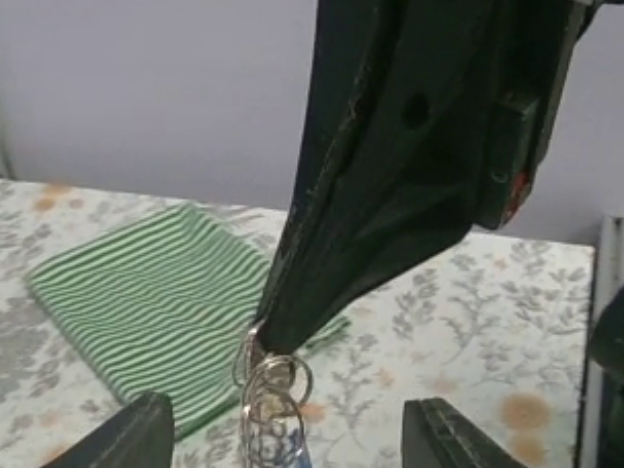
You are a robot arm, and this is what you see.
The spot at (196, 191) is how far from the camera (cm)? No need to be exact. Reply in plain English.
Measured from the camera, the spot at (196, 191) is 96 cm away.
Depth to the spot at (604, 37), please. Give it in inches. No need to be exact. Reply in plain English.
The spot at (604, 37) lies at roughly 29 in from the camera.
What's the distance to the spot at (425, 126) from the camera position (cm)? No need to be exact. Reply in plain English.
The camera is separated from the spot at (425, 126) by 21 cm.
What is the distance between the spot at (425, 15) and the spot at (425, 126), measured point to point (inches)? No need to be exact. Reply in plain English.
The segment joining the spot at (425, 15) and the spot at (425, 126) has a length of 1 in.
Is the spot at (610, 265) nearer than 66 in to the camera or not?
yep
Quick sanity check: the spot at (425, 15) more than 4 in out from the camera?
yep
